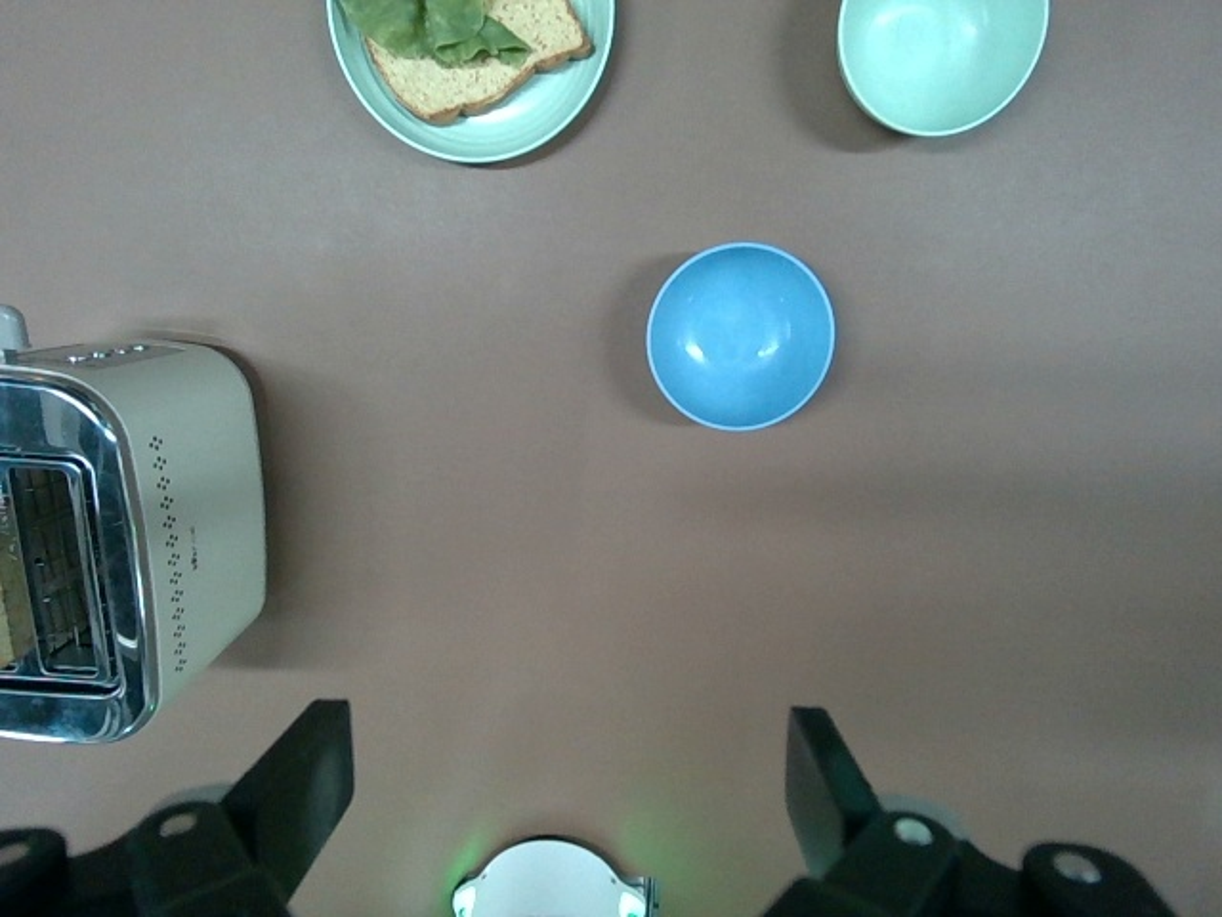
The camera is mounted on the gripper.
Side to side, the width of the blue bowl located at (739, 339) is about 134 mm.
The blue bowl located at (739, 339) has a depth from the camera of 574 mm.
